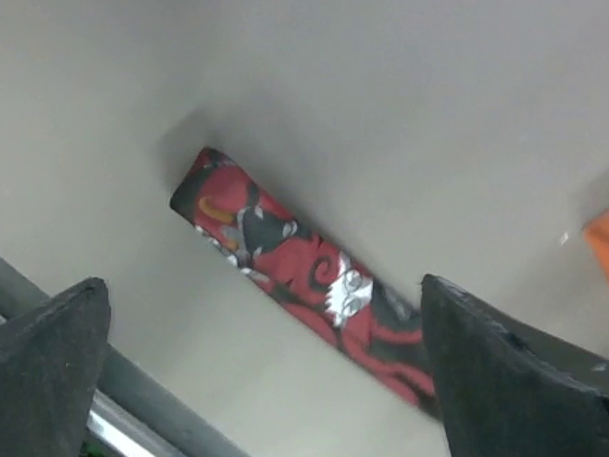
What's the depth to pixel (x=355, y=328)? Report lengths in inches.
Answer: 12 inches
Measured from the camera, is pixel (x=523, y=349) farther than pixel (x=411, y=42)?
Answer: no
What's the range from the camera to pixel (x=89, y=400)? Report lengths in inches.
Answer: 5 inches
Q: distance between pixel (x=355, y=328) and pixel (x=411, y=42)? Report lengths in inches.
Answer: 6 inches
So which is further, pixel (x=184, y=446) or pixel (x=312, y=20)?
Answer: pixel (x=184, y=446)
